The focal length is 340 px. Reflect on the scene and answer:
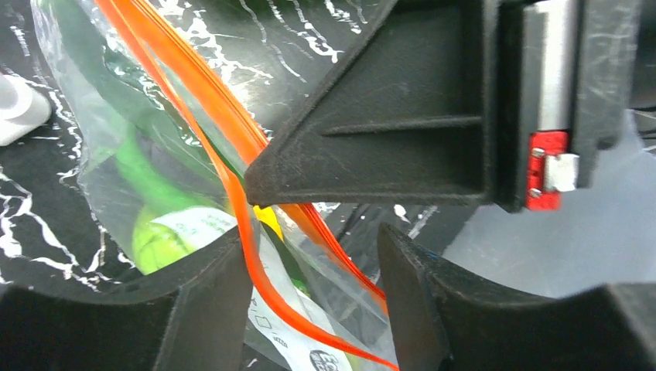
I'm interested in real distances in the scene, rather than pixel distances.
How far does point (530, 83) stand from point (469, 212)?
41.3 centimetres

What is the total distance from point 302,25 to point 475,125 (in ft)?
1.136

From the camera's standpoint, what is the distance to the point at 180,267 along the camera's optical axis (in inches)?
3.67

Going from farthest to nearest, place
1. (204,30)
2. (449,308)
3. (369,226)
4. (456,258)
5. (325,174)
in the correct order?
1. (456,258)
2. (369,226)
3. (204,30)
4. (325,174)
5. (449,308)

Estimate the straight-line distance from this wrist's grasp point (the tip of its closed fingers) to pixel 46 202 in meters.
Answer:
0.281

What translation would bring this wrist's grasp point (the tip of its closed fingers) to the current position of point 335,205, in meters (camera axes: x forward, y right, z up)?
(0.242, 0.018, -0.002)

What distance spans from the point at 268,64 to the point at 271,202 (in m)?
0.293

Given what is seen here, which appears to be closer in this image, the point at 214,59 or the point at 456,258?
the point at 214,59

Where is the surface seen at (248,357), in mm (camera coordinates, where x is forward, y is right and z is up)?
(348, -77, -177)

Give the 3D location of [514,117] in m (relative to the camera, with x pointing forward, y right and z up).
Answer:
(0.082, 0.048, 0.018)

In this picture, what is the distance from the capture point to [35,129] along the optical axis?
292 mm

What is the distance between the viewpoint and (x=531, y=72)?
77mm

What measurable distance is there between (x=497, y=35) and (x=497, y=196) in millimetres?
42

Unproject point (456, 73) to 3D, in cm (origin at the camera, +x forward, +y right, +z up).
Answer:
(9.7, 3.9, 3.4)

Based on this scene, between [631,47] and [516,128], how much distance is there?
0.087ft

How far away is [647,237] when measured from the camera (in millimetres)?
599

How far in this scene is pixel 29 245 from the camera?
0.286 metres

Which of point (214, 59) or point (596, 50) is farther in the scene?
point (214, 59)

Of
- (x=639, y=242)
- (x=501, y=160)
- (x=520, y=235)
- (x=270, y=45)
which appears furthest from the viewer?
(x=639, y=242)

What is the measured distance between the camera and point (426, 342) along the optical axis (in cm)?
8.0

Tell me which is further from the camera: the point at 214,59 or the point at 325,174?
the point at 214,59

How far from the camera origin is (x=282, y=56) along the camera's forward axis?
0.375 m

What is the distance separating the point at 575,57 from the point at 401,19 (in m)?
0.045

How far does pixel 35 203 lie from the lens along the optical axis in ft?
0.949

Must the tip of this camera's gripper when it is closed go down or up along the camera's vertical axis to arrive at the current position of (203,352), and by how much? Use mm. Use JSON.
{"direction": "down", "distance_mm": 22}

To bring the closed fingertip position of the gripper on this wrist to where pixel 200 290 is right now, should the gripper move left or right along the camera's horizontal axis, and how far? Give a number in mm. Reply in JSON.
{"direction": "left", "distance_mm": 26}

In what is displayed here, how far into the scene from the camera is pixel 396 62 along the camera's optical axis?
0.327 feet
